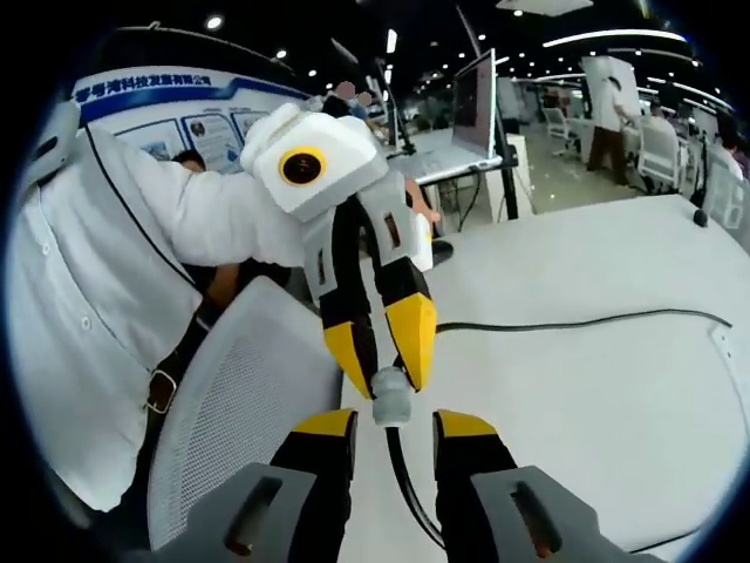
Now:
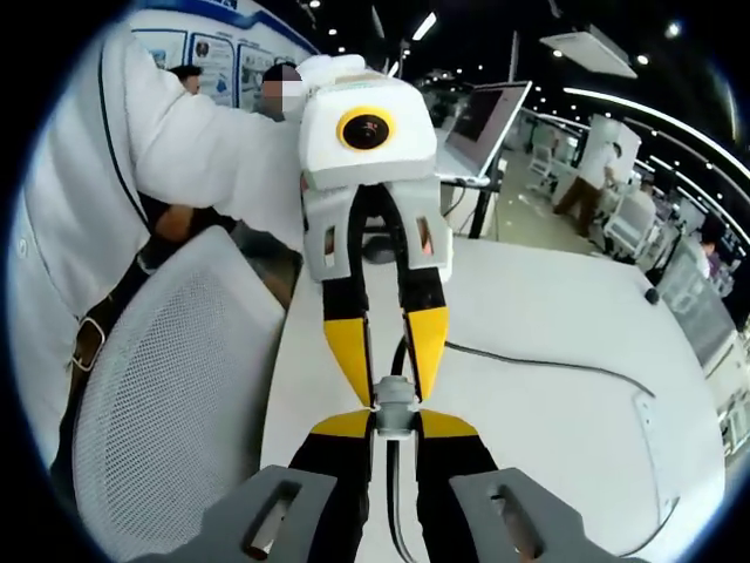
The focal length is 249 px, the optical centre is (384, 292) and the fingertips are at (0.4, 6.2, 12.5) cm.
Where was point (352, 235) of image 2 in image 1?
[339, 251]
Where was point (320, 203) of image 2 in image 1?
[309, 233]
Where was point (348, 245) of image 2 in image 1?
[334, 261]
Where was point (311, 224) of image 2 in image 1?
[307, 253]
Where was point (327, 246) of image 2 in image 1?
[319, 268]
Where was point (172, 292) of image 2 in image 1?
[231, 339]
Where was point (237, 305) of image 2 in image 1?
[294, 339]
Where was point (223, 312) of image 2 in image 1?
[282, 347]
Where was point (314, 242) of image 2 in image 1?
[310, 267]
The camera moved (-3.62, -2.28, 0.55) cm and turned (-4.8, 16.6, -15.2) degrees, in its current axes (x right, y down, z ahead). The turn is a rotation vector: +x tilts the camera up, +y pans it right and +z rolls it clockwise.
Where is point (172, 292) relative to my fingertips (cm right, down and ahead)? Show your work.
In image 1: (231, 339)
Lens distortion: too large to triangulate
Depth ~ 18.7 cm
Right of the camera ~ -21.8 cm
Down from the camera ~ 0.0 cm
From the fingertips = (right, down, depth) - fingertips = (-21.8, 0.0, 18.7) - (0.4, 6.2, 12.5) = (-22.2, -6.2, 6.2) cm
If I closed now, would that point be between the fingertips? no
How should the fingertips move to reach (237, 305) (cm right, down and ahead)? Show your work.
In image 1: (294, 339)
Lens distortion: too large to triangulate
Depth ~ 27.0 cm
Right of the camera ~ -18.3 cm
Down from the camera ~ 1.7 cm
From the fingertips = (right, down, depth) - fingertips = (-18.3, 1.7, 27.0) - (0.4, 6.2, 12.5) = (-18.7, -4.5, 14.5) cm
If I closed now, would that point be between the fingertips? no
